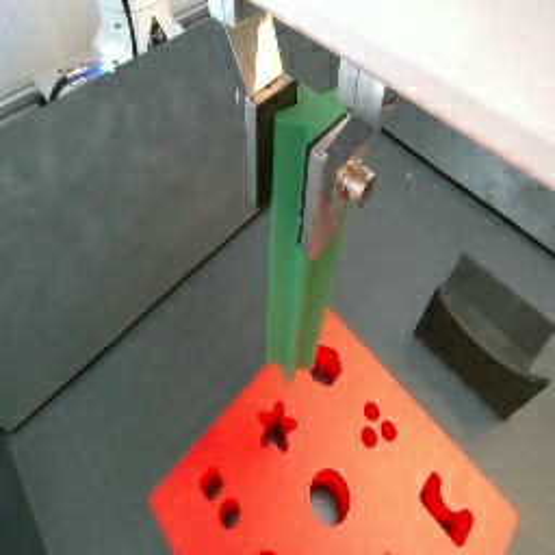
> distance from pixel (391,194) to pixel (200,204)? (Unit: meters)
0.300 m.
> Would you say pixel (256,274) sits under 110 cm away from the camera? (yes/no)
Yes.
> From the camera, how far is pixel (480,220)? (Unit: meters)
0.517 m.
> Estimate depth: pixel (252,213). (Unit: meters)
0.508 m.
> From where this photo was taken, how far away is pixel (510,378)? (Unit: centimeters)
34.5 cm.
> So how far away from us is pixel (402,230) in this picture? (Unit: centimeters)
50.5 cm.
